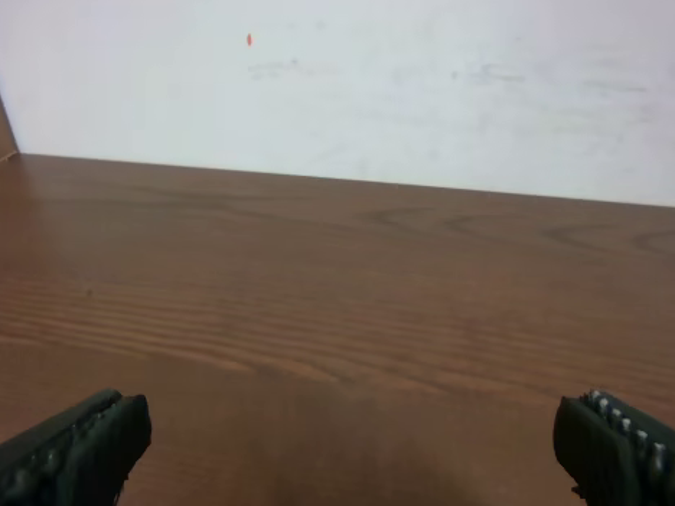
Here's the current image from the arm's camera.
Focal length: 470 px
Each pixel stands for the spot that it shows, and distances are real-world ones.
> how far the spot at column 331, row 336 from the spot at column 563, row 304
About 21 cm.
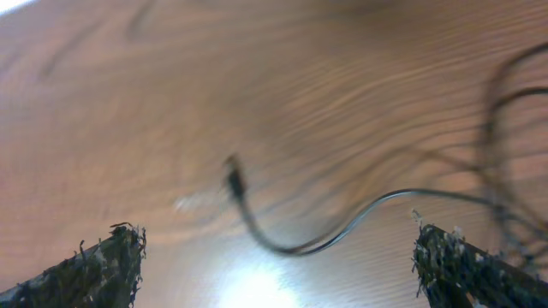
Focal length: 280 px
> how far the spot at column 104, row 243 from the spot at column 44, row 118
About 38 cm.
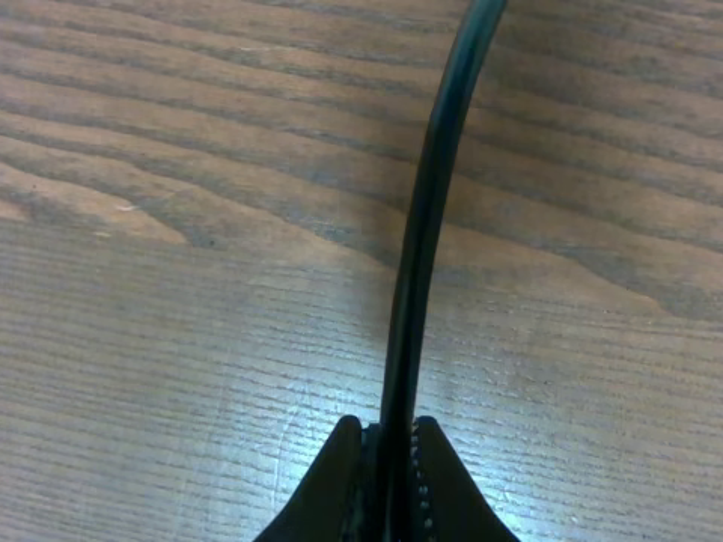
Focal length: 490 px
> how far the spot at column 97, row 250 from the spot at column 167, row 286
About 3 cm.
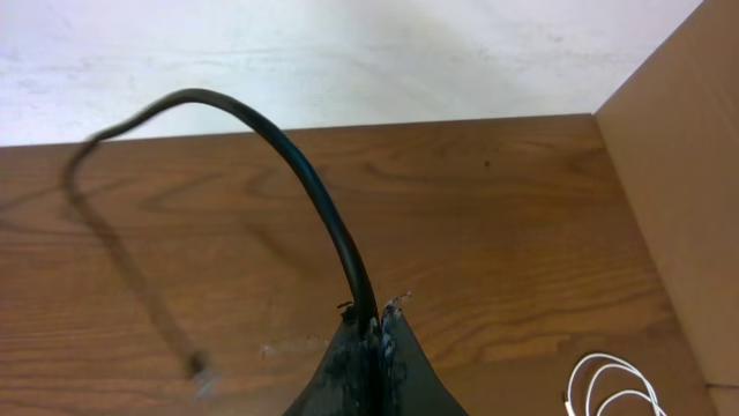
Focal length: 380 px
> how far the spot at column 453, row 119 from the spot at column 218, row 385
About 49 cm.
